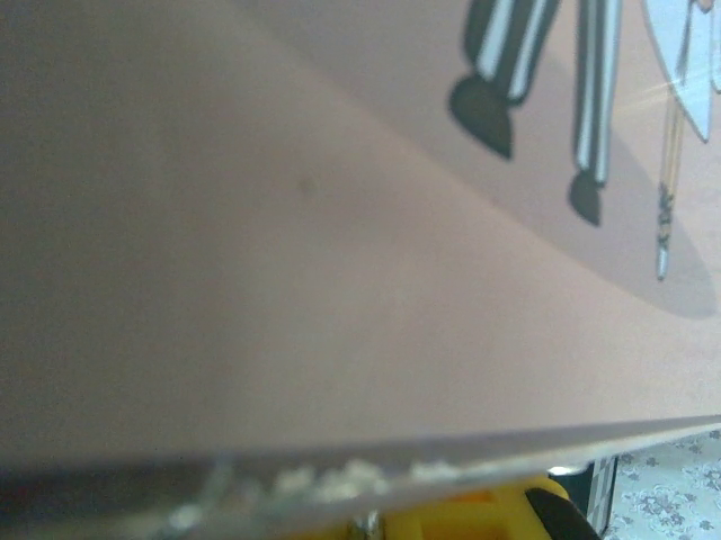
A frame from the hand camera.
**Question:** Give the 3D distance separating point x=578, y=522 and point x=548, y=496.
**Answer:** approx. 0.5 cm

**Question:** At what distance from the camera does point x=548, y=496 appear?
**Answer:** approx. 5.9 cm

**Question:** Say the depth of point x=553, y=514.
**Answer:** approx. 5.5 cm

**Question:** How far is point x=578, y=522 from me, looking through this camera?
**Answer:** approx. 5.4 cm

